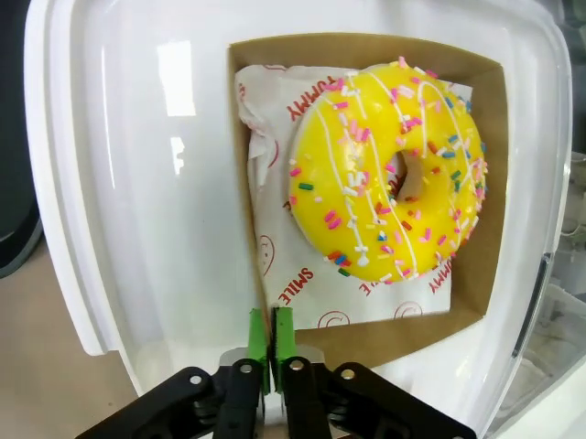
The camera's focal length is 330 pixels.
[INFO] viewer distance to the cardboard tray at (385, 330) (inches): 6.2
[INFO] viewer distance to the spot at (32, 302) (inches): 5.8
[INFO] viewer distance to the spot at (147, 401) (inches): 3.1
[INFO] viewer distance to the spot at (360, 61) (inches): 4.8
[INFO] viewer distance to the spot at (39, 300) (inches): 5.8
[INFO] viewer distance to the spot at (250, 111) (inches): 4.8
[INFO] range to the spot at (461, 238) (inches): 5.5
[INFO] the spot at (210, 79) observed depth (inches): 5.0
